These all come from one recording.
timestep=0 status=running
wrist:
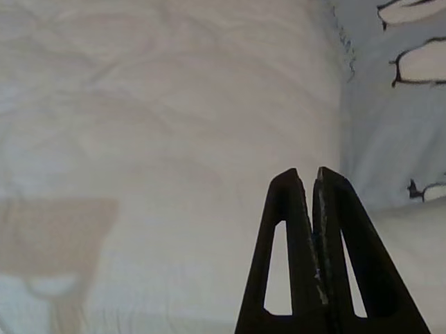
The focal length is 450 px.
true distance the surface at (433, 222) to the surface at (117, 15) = 636 mm
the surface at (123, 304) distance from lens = 431 mm
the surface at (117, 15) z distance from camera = 823 mm
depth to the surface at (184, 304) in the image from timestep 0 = 420 mm
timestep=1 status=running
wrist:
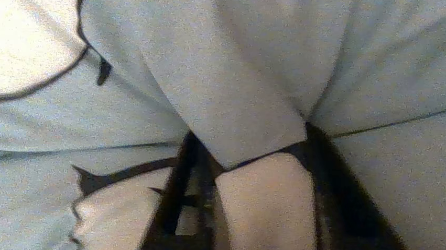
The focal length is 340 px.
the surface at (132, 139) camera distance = 161 mm
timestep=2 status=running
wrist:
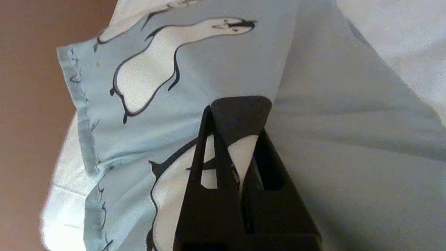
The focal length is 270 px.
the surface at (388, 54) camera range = 413 mm
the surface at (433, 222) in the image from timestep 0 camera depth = 442 mm
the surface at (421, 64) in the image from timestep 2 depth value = 388 mm
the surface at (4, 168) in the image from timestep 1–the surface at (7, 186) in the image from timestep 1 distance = 9 mm
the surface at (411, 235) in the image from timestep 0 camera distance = 435 mm
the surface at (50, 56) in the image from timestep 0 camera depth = 731 mm
